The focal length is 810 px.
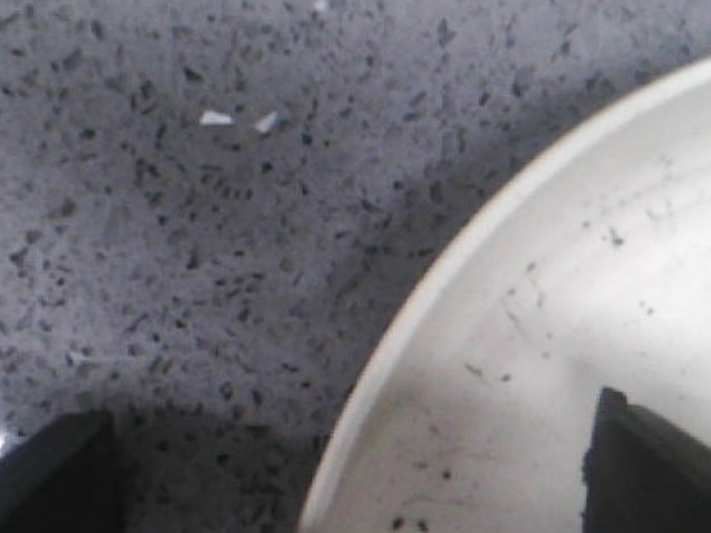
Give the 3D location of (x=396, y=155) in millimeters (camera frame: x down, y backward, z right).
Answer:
(-19, -136, 7)

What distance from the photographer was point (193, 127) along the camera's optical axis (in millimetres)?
131

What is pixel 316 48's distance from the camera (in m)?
0.135

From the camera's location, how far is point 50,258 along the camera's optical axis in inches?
4.97

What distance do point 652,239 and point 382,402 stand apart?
54mm

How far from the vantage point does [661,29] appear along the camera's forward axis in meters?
0.146

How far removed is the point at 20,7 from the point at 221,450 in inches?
3.01

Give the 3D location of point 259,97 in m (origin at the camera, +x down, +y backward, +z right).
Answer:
(-0.028, -0.133, -0.016)

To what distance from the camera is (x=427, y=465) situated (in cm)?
13.1

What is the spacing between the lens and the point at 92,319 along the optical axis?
0.126 meters

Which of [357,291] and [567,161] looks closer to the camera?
[567,161]

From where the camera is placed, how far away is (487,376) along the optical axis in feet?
0.433

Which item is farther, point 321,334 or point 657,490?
point 321,334

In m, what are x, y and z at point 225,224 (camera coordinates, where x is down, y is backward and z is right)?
(-0.007, -0.131, -0.021)

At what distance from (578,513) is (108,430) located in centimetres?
7.7

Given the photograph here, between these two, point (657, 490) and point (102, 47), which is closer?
point (657, 490)

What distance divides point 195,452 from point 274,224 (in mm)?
38

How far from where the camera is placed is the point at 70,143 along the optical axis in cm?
12.8

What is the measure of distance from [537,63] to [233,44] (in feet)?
0.170

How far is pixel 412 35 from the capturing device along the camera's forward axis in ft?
0.453
